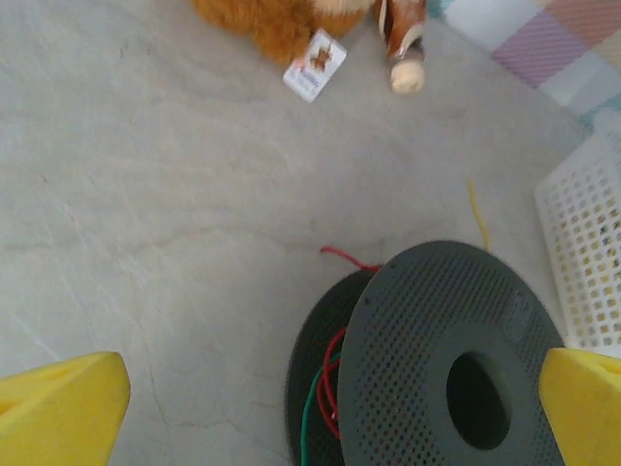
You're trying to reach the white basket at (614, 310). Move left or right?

Pretty sure it's right.

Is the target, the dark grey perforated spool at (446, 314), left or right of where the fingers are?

The answer is right.

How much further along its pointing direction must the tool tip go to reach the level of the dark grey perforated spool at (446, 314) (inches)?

That'd be 5.1 in.

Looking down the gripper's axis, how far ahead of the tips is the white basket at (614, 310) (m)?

0.211 m forward.

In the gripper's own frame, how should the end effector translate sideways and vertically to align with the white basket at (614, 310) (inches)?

The alignment correction needed for the white basket at (614, 310) in gripper coordinates is 9.6 in right and 6.0 in down.

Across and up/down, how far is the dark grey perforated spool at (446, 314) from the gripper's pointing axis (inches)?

It's 2.8 in right and 3.6 in down in the gripper's frame.

